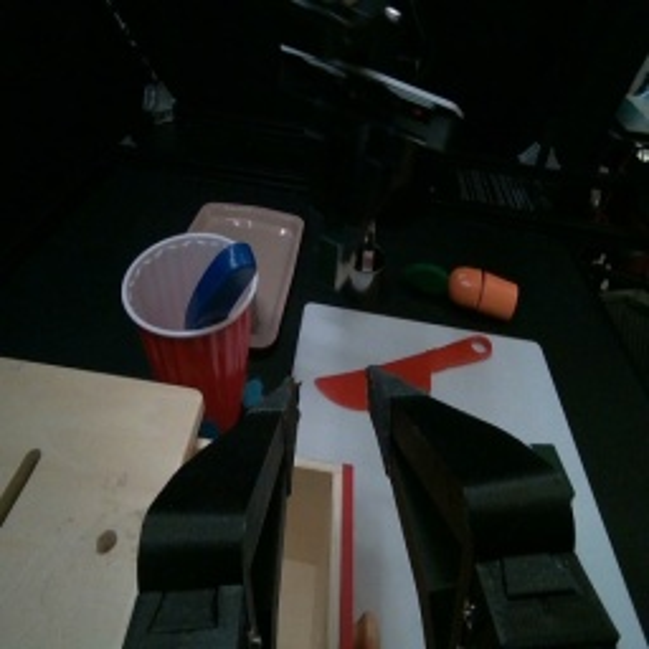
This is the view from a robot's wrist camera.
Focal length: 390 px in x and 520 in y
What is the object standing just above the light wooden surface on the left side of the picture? It is a plastic cup, red outside and white inside, with a blue object in it.
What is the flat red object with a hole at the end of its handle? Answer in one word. Knife
depth of pixel 128,282
Tell me briefly. Roughly 26.4 centimetres from the viewpoint.
Depth estimate for the orange toy @ 482,290, please. Tell me briefly. Roughly 40.4 centimetres.
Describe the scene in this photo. Two black gripper fingers reach over a dark tabletop holding what look like toy kitchen items. There is a white board with a red toy knife on it, a red cup with a blue object inside, a pinkish tray, and an orange toy carrot with a green top. Light wooden pieces sit at the lower left, and the background is mostly dark.
